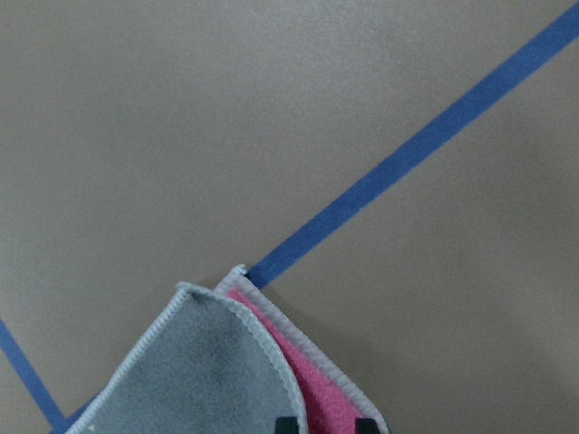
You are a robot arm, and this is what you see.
I want to know how far pixel (240,309) is from the camera.
Answer: 182 millimeters
I want to know how far pixel (35,194) is from the camera.
Answer: 212 millimeters
I want to know how far pixel (460,330) is from the camera.
Answer: 165 millimeters
I want to know how far pixel (57,264) is from the camera.
Answer: 210 millimeters
I want to know how far pixel (384,79) is from the camera.
Answer: 171 millimeters
I want to know how far pixel (132,325) is from the camera.
Answer: 200 millimeters
I'm wondering how far pixel (35,194) is from pixel (428,354).
Answer: 202 millimeters
